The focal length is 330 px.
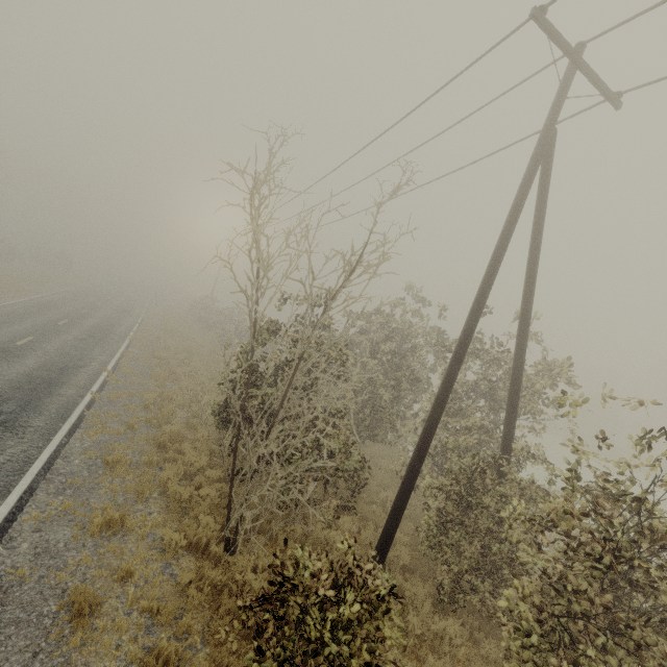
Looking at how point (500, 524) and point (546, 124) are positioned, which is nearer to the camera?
point (546, 124)

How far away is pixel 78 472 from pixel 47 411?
3324mm

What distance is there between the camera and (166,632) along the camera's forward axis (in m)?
5.32

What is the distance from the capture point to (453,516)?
7.33 m

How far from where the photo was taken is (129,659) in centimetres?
477

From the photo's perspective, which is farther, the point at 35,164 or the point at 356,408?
the point at 35,164

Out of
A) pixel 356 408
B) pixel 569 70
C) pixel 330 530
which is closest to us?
pixel 569 70

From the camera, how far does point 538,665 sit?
463 cm

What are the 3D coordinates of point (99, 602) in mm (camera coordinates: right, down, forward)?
(-3785, 4358, 5395)

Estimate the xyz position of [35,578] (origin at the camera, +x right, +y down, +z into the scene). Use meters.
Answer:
(-4.91, 4.05, 5.51)

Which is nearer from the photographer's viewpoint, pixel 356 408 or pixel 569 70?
pixel 569 70

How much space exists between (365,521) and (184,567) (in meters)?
5.16

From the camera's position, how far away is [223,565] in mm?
7098

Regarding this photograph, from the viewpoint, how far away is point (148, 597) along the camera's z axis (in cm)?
576

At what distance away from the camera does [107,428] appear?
10.4m

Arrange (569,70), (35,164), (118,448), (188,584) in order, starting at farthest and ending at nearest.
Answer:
(35,164), (118,448), (569,70), (188,584)

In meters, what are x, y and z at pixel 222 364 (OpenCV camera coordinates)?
(-7.69, 2.13, 23.11)

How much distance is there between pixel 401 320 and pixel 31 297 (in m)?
28.3

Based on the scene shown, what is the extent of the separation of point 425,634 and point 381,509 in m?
4.20

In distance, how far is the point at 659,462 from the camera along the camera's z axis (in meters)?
3.80
